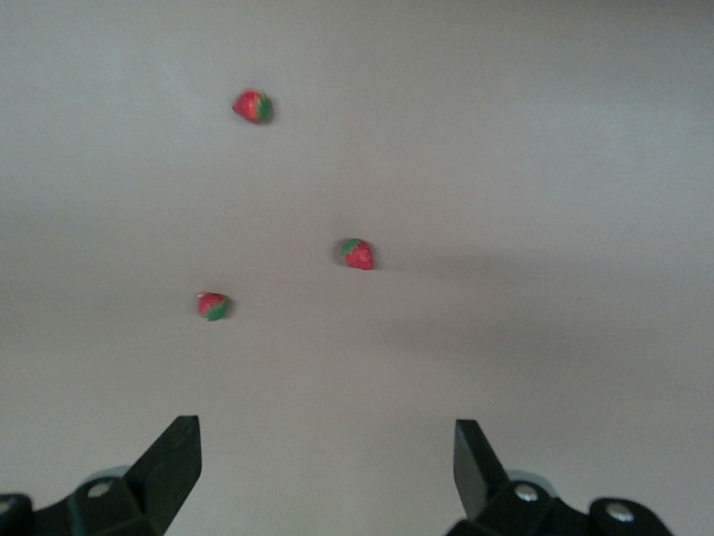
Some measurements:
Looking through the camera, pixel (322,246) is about 494 millimeters away.
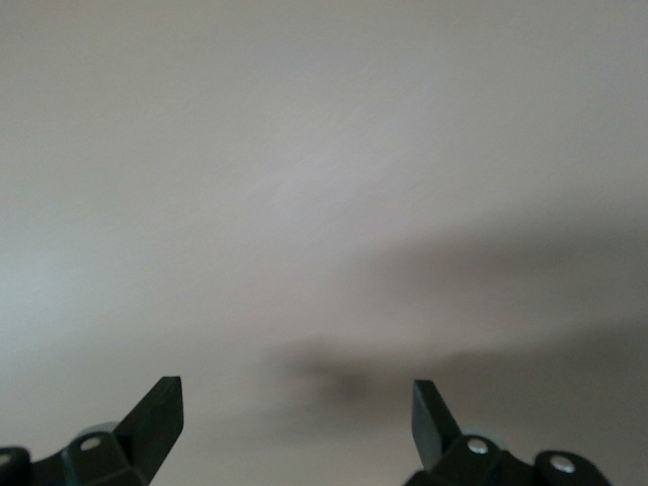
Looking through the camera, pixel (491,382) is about 180 millimeters away.
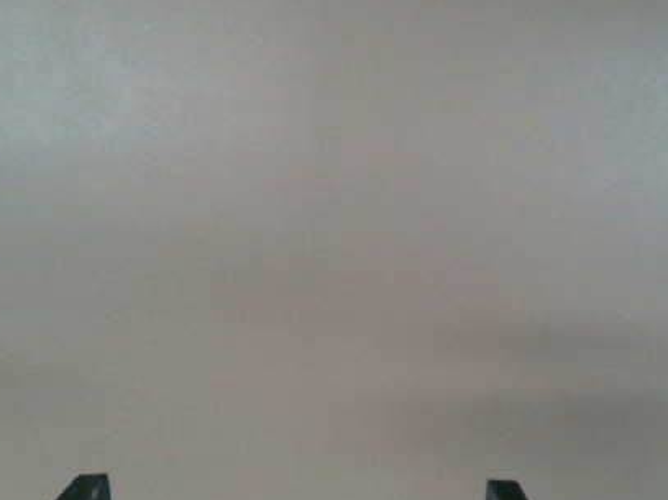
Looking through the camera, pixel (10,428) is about 575 millimeters away.
